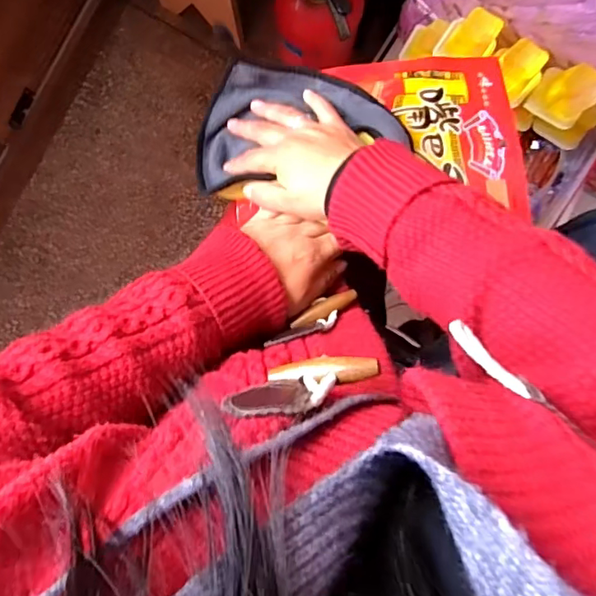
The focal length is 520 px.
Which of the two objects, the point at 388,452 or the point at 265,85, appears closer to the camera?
the point at 388,452

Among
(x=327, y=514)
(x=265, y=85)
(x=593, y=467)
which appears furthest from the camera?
(x=265, y=85)

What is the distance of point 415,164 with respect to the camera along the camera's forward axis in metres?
0.382

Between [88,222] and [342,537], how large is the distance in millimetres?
940

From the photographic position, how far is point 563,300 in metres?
0.301

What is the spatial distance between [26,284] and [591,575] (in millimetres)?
1024

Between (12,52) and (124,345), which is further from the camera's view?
(12,52)

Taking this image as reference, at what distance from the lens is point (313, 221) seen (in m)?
0.435

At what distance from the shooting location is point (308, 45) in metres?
0.976

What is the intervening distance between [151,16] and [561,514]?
3.696ft

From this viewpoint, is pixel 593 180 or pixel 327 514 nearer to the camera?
pixel 327 514

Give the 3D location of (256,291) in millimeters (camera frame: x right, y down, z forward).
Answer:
(-32, -7, 393)

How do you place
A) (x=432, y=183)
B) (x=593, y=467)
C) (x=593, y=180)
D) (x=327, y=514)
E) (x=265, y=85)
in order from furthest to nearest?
(x=593, y=180), (x=265, y=85), (x=432, y=183), (x=593, y=467), (x=327, y=514)

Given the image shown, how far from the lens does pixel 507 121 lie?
0.481 metres

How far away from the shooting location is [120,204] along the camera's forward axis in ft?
3.273

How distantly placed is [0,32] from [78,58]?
0.746 ft

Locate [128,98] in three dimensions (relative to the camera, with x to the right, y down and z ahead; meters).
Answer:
(-0.351, -0.412, 1.003)

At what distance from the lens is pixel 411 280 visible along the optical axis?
0.362 metres

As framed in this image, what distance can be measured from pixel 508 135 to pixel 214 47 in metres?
0.736

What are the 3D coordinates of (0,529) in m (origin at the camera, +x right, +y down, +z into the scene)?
(-0.106, 0.081, 0.190)

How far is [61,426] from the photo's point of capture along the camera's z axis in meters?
0.315

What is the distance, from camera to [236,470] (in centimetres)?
18.9

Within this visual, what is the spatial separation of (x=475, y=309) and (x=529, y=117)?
57.6 centimetres
